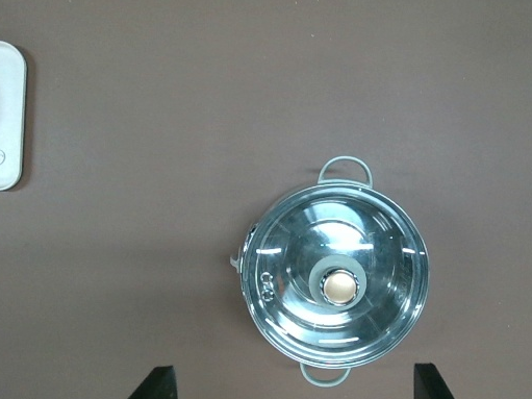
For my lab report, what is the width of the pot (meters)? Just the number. 0.25
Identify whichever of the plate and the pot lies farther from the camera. plate
